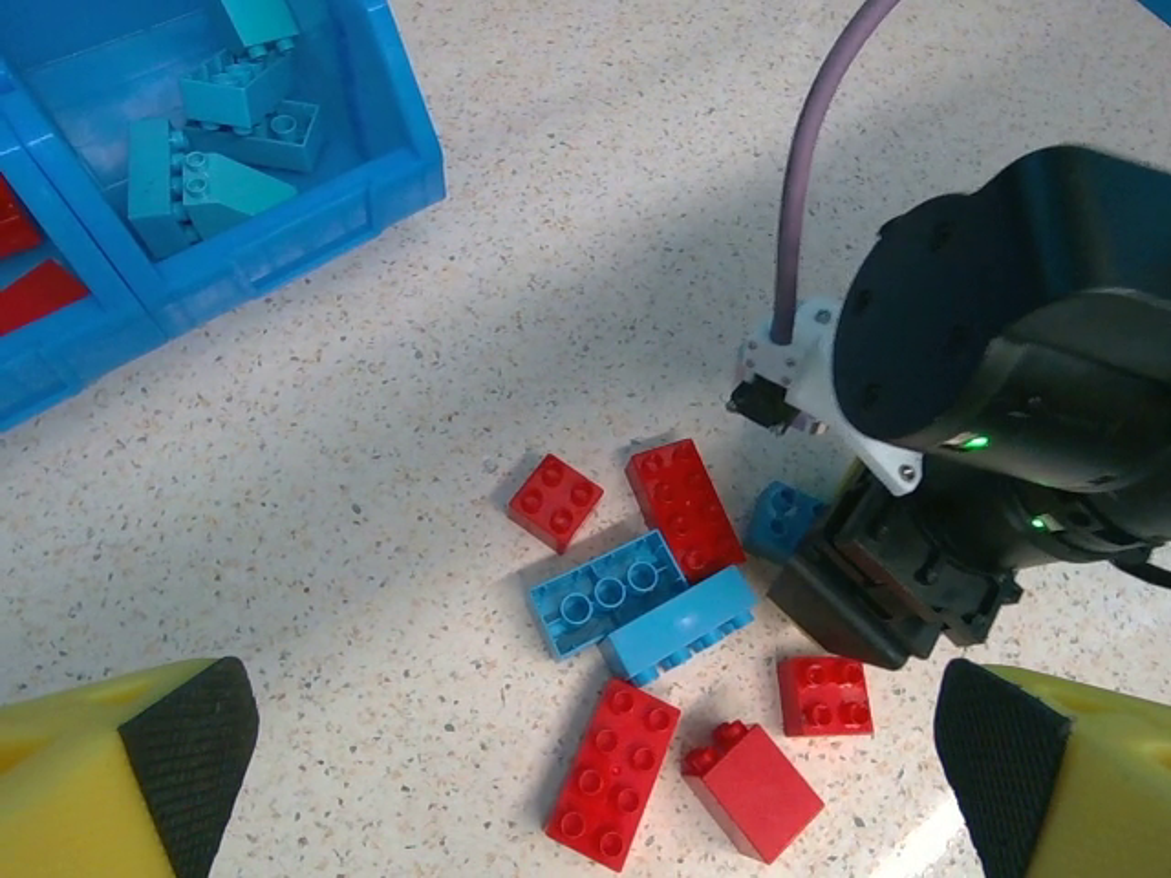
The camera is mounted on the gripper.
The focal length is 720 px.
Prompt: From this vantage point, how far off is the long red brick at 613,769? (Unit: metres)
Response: 0.276

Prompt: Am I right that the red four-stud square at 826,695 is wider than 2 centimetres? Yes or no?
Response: Yes.

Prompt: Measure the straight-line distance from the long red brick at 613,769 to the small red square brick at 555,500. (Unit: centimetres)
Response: 11.3

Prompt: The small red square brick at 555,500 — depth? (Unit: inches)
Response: 12.6

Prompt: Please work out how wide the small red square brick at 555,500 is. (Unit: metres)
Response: 0.032

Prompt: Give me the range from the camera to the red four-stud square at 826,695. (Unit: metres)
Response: 0.298

